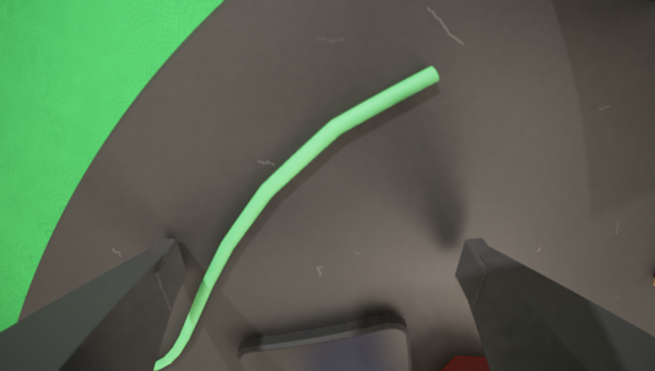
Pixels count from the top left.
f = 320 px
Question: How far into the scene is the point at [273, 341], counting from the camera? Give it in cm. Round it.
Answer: The point at [273, 341] sits about 12 centimeters away.

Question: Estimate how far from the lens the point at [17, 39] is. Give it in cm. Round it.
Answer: Depth: 64 centimeters.

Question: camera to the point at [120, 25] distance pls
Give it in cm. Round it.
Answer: Maybe 70 centimeters.

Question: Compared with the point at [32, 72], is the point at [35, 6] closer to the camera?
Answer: yes

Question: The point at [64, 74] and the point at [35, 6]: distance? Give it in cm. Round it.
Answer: I get 29 centimeters.

